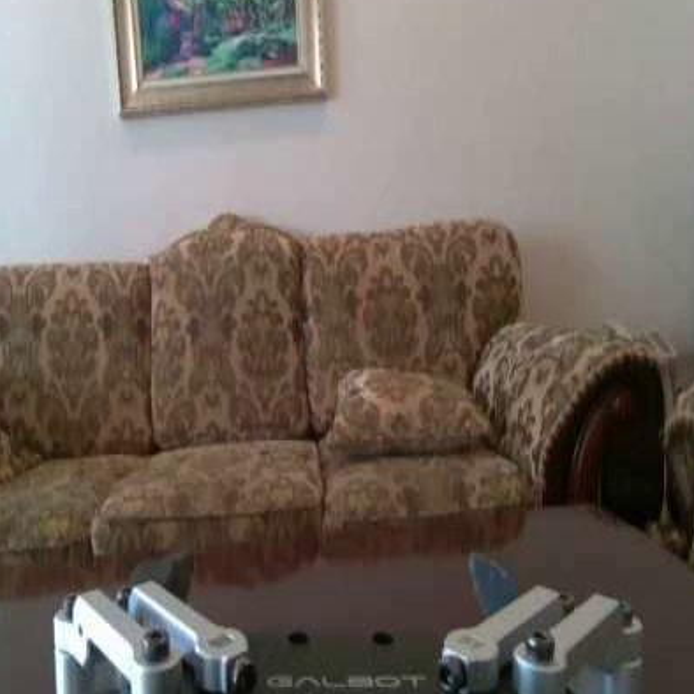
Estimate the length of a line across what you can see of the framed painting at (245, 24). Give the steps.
Actual size ≈ 78.9 cm
Edges: (117, 32), (326, 20)
Size in the image = √((326 − 117)² + (32 − 20)²) = 209 px
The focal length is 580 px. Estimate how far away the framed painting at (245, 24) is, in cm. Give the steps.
Distance = focal length × actual size ÷ size in the image = 580 × 78.9 ÷ 209 = 219.0 cm
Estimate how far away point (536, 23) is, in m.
2.147
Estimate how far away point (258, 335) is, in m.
1.946
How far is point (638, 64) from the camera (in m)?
2.150
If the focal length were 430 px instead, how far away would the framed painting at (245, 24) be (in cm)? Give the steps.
Distance = focal length × actual size ÷ size in the image = 430 × 78.9 ÷ 209 = 162.3 cm
